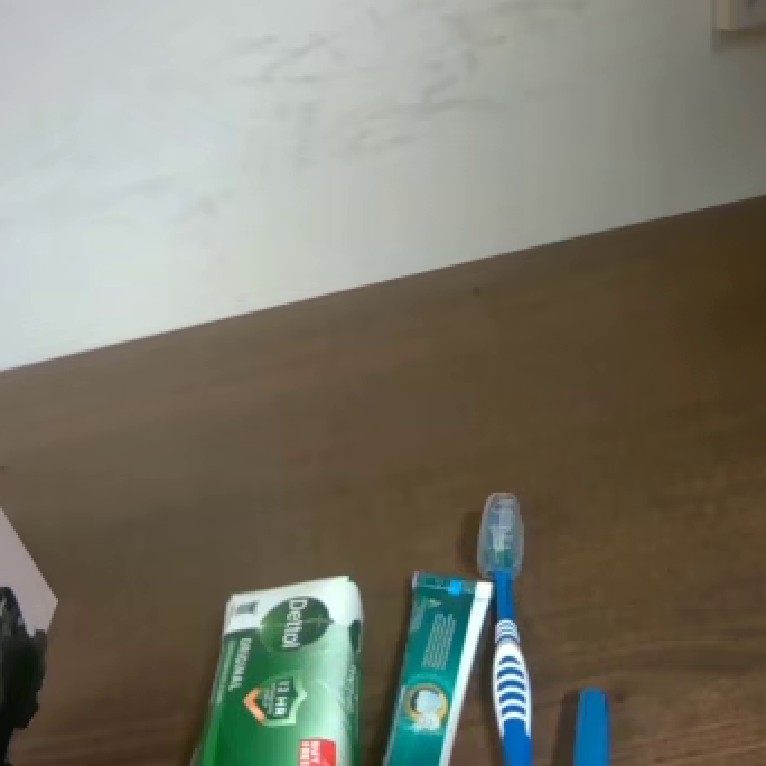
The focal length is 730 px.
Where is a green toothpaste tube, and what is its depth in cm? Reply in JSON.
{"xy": [449, 608], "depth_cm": 29.5}
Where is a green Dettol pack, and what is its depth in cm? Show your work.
Location: (283, 713)
Opposite edges: (217, 670), (358, 673)
Span in pixels = sqrt((358 - 217)^2 + (673 - 670)^2) = 141 px
Actual span ≈ 5.2 cm
Depth = focal length * actual span / span in pixels = 730 * 5.2 / 141 = 26.9 cm
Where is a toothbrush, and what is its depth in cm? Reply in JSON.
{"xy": [502, 529], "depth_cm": 31.2}
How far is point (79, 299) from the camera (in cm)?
61.2
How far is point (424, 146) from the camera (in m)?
0.581
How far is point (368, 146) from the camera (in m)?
0.577
